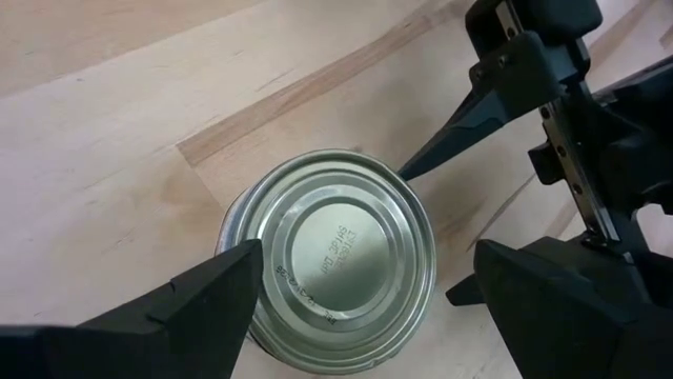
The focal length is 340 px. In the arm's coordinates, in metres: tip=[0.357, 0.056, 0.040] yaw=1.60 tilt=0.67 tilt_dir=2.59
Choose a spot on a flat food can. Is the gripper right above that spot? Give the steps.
Flat food can: pixel (336, 253)
Where the gripper would land: (349, 253)
Offset right in the image: about -0.005 m
Offset up in the image: about 0.000 m
Image right, in the arm's axes = (cos(yaw), sin(yaw)) = (cos(1.60), sin(1.60)) = (-0.029, 1.000)
Image up, in the arm's axes = (-sin(yaw), cos(yaw)) = (-1.000, -0.029)
Move = offset right * image right + offset up * image up = -0.005 * (-0.029, 1.000) + 0.000 * (-1.000, -0.029) = (0.000, -0.005) m
New position = tip + move = (0.357, 0.056) + (0.000, -0.005) = (0.357, 0.051) m
Distance to move = sqrt(0.000^2 + (-0.005)^2) = 0.005 m
Lined up (within 0.02 m)? 0.005 < 0.02, so yes
